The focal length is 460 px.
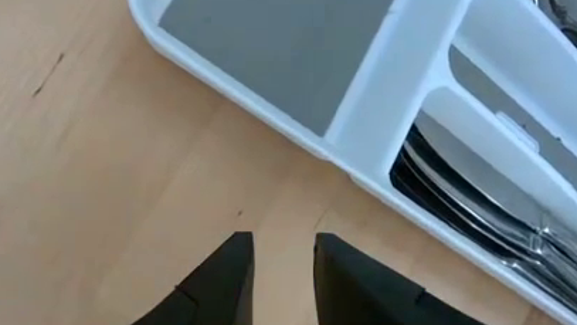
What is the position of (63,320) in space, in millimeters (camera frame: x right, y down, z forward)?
(-93, 65, 178)

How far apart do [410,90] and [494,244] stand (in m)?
0.11

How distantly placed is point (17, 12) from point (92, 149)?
0.06m

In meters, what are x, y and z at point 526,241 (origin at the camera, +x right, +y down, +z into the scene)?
(0.129, 0.044, 0.270)

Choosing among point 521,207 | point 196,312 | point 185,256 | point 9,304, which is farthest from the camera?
point 521,207

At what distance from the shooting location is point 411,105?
20.4 centimetres

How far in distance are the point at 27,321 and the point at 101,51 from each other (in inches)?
4.52

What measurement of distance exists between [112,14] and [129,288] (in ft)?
0.38

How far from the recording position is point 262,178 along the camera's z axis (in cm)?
21.9

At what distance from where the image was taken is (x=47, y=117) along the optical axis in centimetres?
17.5

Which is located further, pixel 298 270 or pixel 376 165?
pixel 298 270

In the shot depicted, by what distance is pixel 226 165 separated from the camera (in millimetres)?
210

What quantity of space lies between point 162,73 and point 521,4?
0.17 m

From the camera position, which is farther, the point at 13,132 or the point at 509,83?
the point at 509,83

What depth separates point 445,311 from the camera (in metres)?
0.07

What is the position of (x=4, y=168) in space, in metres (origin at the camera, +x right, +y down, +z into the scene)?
(-0.112, 0.002, 0.167)

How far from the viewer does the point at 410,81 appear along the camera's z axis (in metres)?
0.21

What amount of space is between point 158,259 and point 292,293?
70mm

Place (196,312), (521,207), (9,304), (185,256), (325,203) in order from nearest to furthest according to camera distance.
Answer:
1. (196,312)
2. (9,304)
3. (185,256)
4. (325,203)
5. (521,207)

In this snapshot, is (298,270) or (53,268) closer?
(53,268)

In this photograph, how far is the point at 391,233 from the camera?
0.26 meters

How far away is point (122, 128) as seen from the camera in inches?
7.42

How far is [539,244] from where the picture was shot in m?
0.28
